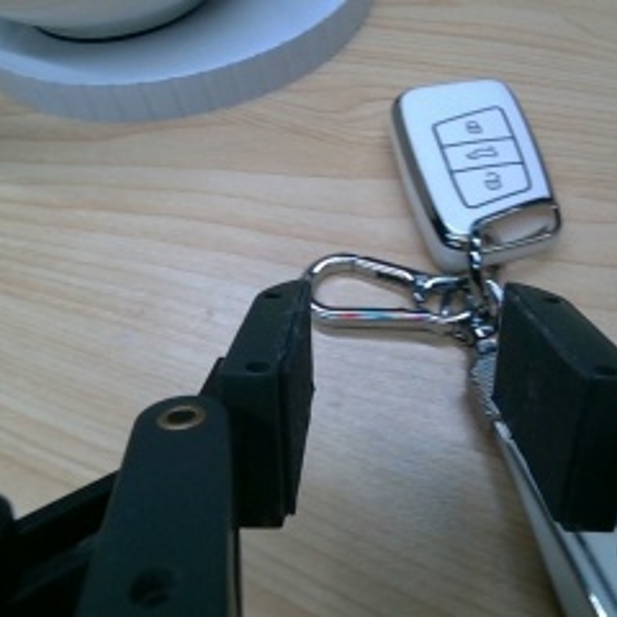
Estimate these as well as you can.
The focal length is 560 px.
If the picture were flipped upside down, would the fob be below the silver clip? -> yes
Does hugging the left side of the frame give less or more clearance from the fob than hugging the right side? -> more
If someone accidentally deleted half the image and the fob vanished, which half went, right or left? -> right
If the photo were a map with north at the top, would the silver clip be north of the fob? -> no
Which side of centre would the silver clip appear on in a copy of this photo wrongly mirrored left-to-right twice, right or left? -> right
